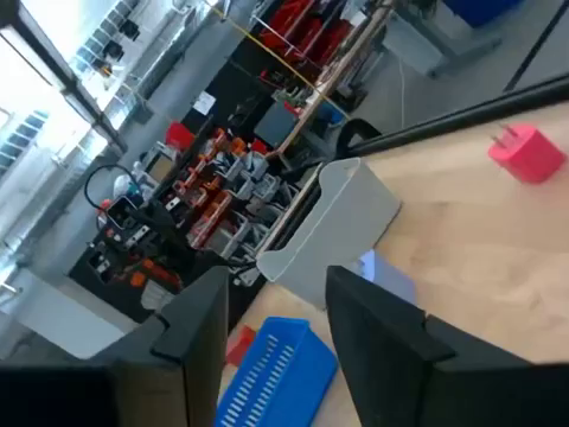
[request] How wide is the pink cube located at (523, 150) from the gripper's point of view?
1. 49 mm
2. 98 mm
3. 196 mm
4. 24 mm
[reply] 1
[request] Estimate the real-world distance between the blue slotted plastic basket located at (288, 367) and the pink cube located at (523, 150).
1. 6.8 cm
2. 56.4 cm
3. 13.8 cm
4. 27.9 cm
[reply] 4
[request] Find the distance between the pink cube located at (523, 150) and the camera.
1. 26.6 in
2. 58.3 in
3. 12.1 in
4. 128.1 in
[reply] 3
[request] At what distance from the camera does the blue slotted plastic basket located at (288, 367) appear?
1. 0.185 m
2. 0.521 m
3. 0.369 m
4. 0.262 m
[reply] 3
